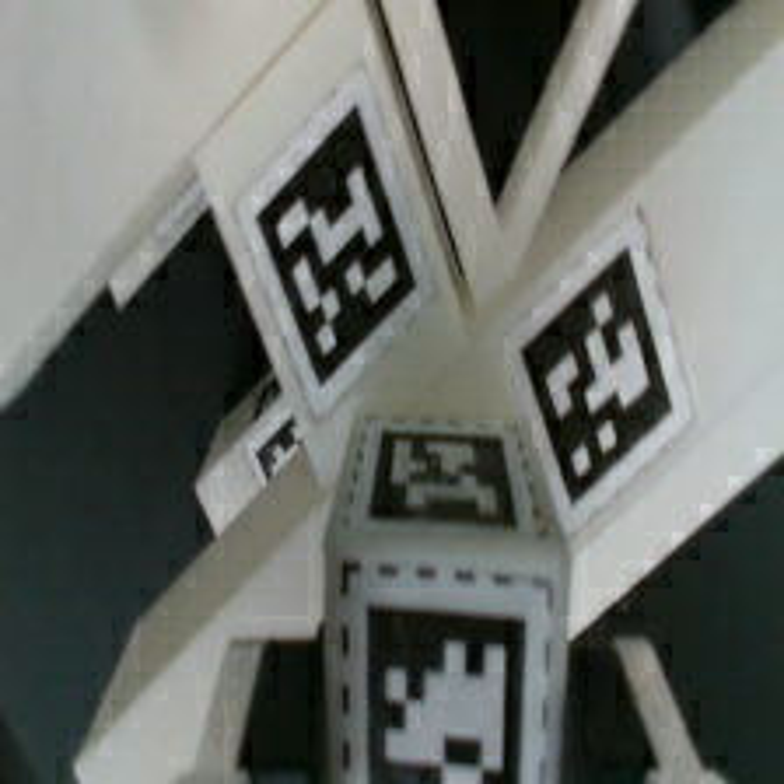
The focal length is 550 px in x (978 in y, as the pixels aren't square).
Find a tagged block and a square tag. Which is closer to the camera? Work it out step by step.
Tagged block: pixel (446, 635), depth ≈ 6.6 cm
Square tag: pixel (327, 225), depth ≈ 9.3 cm
Depths: 6.6 < 9.3
Closer to the camera: tagged block
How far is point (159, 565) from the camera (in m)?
0.215
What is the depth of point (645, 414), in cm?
10.1
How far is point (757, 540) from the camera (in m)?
0.208
